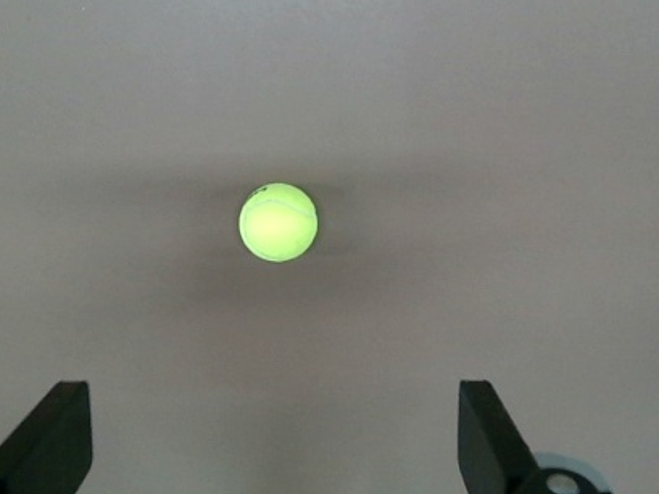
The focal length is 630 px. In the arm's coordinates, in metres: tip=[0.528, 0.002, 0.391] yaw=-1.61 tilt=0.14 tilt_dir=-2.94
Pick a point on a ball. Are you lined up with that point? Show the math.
Ball: pixel (276, 214)
Where the gripper would land: (289, 131)
Offset right in the picture ≈ -0.012 m
Offset up in the picture ≈ -0.059 m
Picture right, in the arm's axes = (cos(yaw), sin(yaw)) = (cos(-1.61), sin(-1.61)) = (-0.039, -0.999)
Picture up, in the arm's axes = (-sin(yaw), cos(yaw)) = (0.999, -0.039)
Move = offset right * picture right + offset up * picture up = -0.012 * (-0.039, -0.999) + (-0.059) * (0.999, -0.039) = (-0.058, 0.014) m
Goal = tip + move = (0.528, 0.002) + (-0.058, 0.014) = (0.470, 0.016) m
Distance to move = sqrt((-0.058)^2 + 0.014^2) = 0.060 m
Lined up (within 0.02 m)? 0.060 >= 0.02, so no
